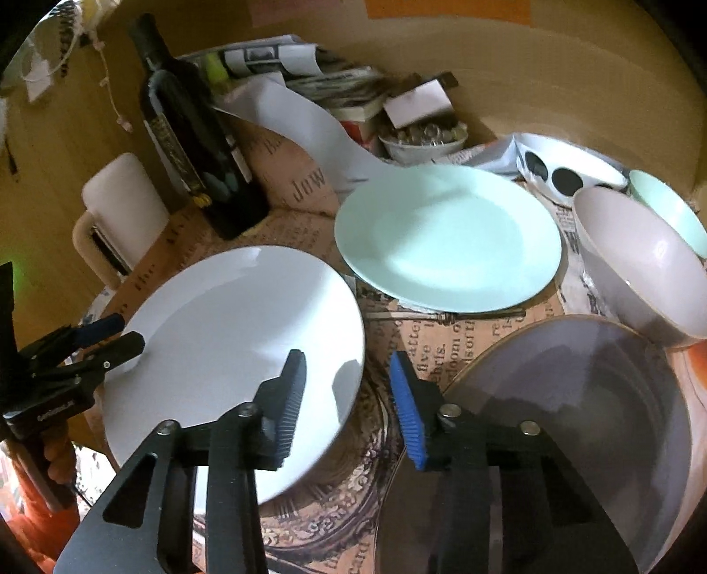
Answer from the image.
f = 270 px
Point (x=486, y=388) has a depth from the camera of 100 mm.
Of point (x=357, y=239) and point (x=183, y=419), nearest the camera position is point (x=183, y=419).
Of point (x=339, y=458) and point (x=289, y=164), the more remote from the camera is point (x=289, y=164).
In this image, the depth of point (x=393, y=133) is roughly 263 mm.
From the look of it, point (x=128, y=393) is 133 mm from the camera.
